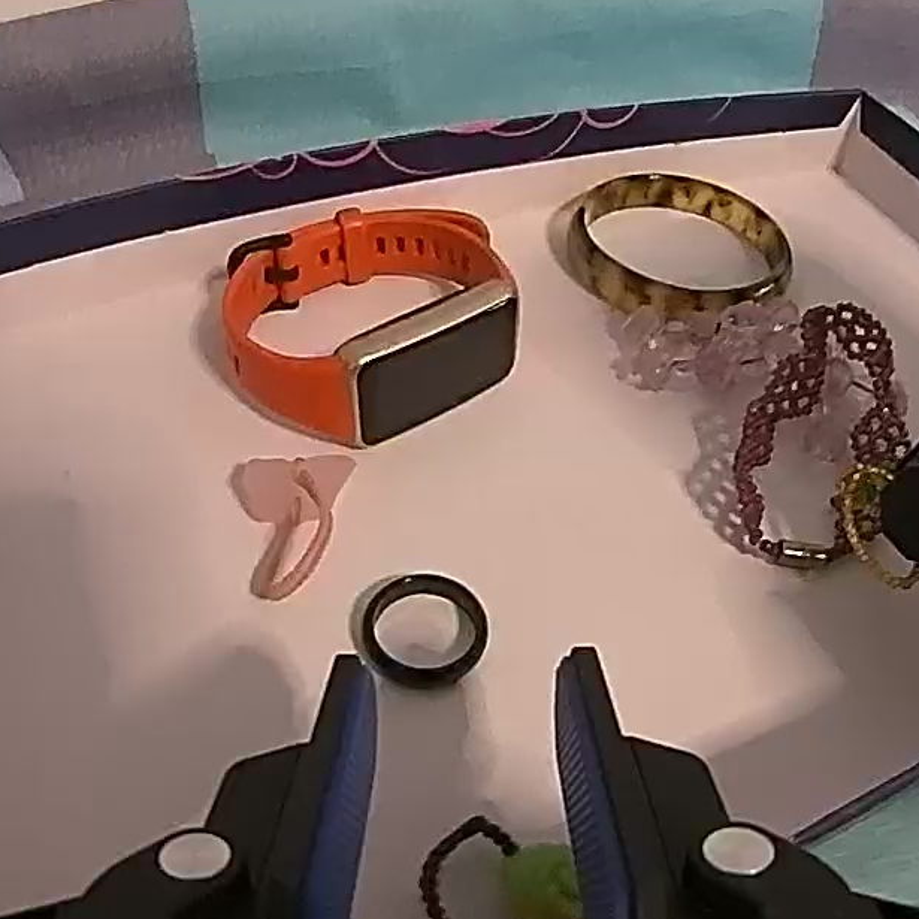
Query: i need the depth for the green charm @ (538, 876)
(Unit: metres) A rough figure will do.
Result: 0.12 metres
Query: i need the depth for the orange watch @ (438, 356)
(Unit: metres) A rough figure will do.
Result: 0.19 metres
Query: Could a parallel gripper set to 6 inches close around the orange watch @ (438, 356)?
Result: yes
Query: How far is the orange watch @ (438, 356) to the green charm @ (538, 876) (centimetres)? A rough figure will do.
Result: 10 centimetres
